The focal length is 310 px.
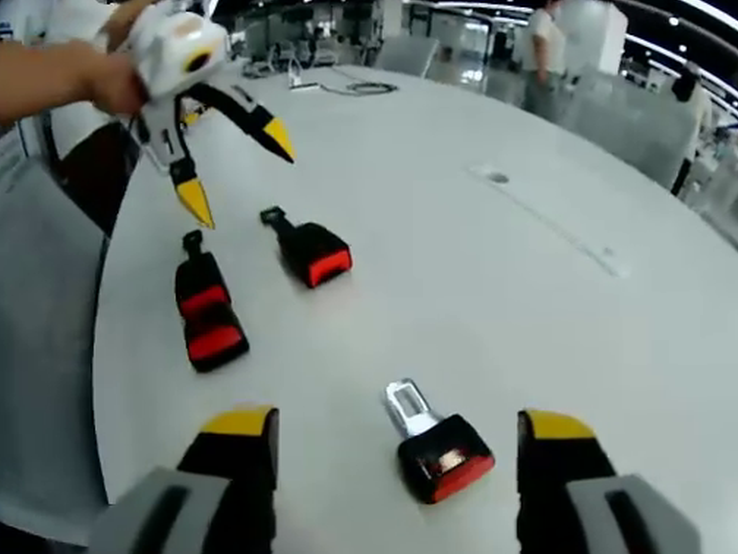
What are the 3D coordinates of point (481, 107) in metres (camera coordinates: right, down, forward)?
(0.352, -0.543, 0.839)

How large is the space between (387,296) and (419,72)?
1.476m

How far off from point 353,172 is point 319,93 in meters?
0.693

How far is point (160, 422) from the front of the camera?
0.616 ft

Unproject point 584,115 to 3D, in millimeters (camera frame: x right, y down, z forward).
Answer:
(683, -522, 711)

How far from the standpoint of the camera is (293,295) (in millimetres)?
285

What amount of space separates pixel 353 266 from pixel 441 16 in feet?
19.780

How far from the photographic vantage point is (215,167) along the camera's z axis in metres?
0.507

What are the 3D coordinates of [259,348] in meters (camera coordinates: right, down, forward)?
(-0.092, 0.059, 0.244)

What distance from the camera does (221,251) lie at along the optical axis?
332 mm

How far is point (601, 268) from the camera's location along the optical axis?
1.023ft

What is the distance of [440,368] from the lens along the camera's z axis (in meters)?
0.231

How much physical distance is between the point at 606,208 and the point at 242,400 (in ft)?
1.972

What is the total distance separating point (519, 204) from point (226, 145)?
0.593 meters

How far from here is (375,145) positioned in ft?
1.783

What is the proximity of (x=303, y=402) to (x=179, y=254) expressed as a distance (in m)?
0.252

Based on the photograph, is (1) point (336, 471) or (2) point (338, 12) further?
(2) point (338, 12)

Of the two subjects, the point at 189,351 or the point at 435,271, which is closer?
the point at 189,351

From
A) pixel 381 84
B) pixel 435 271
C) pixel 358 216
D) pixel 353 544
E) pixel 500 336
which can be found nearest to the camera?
pixel 353 544

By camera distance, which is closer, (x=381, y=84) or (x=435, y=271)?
(x=435, y=271)

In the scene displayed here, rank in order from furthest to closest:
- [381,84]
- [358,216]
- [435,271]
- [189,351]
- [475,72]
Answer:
[475,72]
[381,84]
[358,216]
[435,271]
[189,351]

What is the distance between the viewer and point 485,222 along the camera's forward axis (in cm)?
37.0

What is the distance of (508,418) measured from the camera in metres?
0.198
